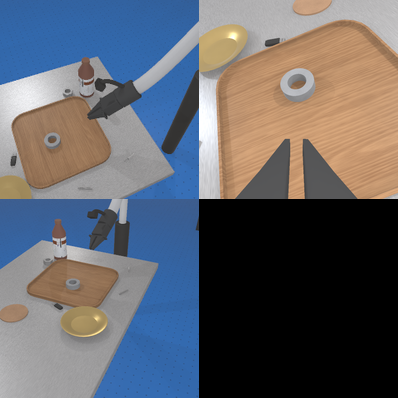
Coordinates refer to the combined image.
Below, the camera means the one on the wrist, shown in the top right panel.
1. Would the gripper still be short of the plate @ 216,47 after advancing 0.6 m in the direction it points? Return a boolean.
False
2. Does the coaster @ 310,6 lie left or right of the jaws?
Right
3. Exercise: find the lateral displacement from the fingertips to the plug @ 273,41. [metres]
Left 0.050 m
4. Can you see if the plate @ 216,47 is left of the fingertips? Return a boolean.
True
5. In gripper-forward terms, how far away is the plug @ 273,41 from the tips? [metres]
Around 0.286 m
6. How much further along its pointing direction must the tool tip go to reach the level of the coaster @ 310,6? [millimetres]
Around 372 mm
